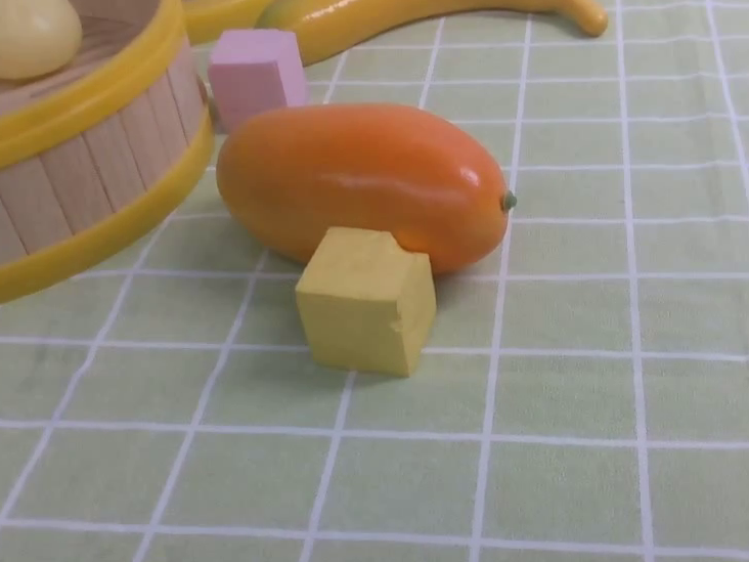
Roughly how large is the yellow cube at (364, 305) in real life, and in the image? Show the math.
Physical span ≈ 4.9 cm
Opposite edges: (356, 371), (375, 230)
Apparent span = sqrt((375 - 356)^2 + (371 - 230)^2) = 142 px
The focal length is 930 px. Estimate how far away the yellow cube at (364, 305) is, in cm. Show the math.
Depth = focal length * physical span / apparent span = 930 * 4.9 / 142 = 32.1 cm
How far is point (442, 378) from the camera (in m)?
0.320
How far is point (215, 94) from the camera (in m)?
0.432
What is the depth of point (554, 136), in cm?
42.4
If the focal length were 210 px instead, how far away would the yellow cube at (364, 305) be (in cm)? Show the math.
Depth = focal length * physical span / apparent span = 210 * 4.9 / 142 = 7.2 cm
